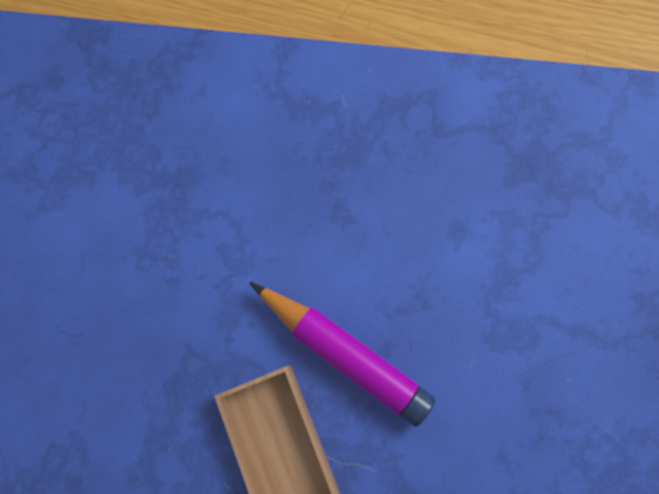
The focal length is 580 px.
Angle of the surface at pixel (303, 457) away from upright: 90°
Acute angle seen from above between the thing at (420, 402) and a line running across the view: 36°
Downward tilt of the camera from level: 79°
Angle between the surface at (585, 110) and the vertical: 90°
